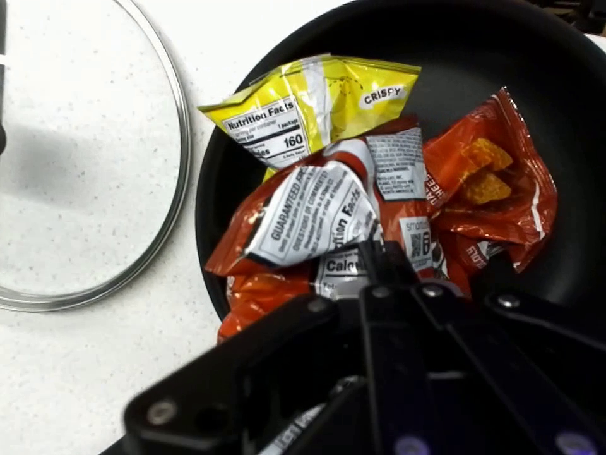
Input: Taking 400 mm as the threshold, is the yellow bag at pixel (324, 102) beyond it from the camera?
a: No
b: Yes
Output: a
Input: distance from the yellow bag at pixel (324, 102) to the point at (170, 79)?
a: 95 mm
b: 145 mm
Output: b
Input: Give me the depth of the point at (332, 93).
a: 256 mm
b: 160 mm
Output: a
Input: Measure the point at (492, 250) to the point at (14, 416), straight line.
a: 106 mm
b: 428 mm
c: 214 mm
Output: b
